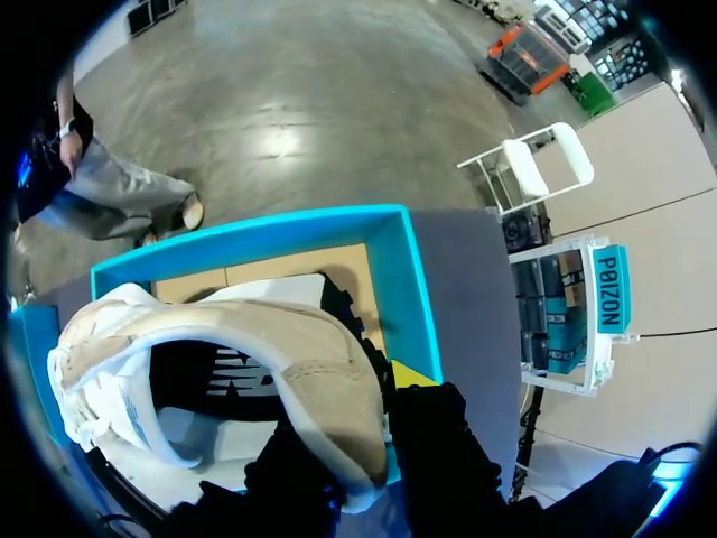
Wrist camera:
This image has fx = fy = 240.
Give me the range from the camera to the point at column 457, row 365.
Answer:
0.389 m
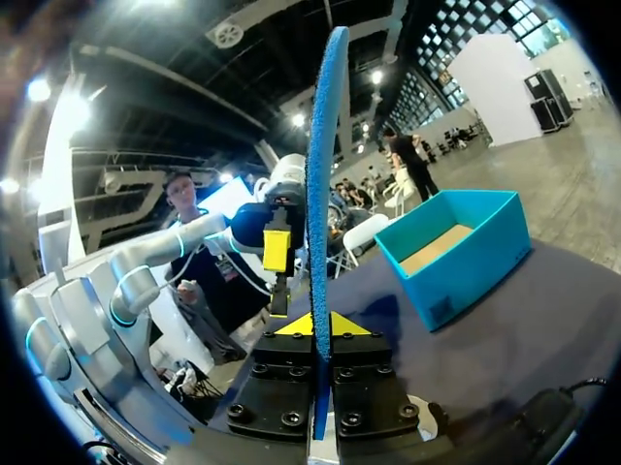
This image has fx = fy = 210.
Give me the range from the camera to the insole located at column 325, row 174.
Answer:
0.065 m
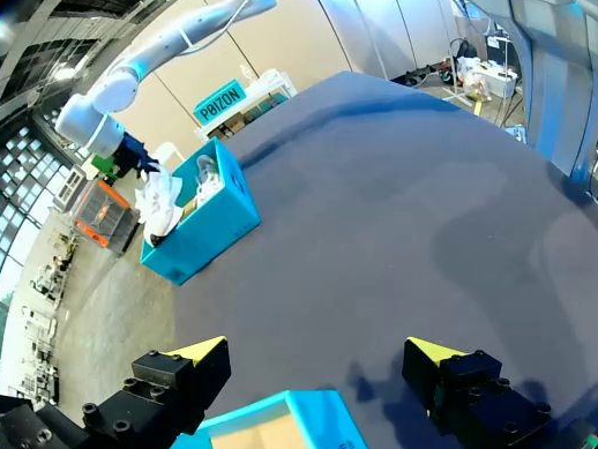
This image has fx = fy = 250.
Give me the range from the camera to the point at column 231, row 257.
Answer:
0.572 m
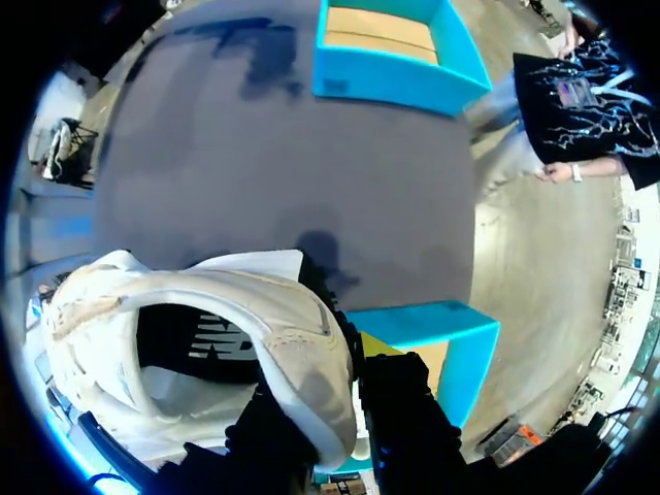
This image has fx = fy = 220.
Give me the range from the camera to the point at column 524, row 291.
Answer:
1.442 m
